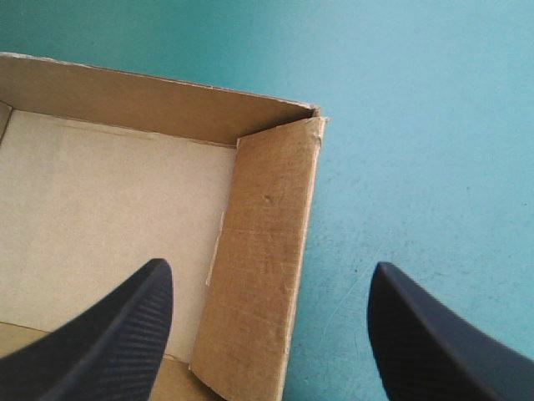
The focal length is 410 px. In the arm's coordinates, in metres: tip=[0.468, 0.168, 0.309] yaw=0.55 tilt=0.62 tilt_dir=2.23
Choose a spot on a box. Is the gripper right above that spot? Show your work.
Box: pixel (128, 169)
Going straight down, the gripper lands at: (281, 288)
Gap right in the image ≈ -0.136 m
Gap up in the image ≈ 0.098 m
Image right, in the arm's axes = (cos(yaw), sin(yaw)) = (cos(0.55), sin(0.55)) = (0.853, 0.523)
Image up, in the arm's axes = (-sin(yaw), cos(yaw)) = (-0.523, 0.853)
Move = gap right × image right + gap up × image up = -0.136 × (0.853, 0.523) + 0.098 × (-0.523, 0.853) = (-0.167, 0.012) m
Goal = tip + move = (0.468, 0.168) + (-0.167, 0.012) = (0.301, 0.180) m
Distance to move = √((-0.167)² + 0.012²) = 0.167 m
Lined up (within 0.02 m)? 0.167 ≥ 0.02, so no
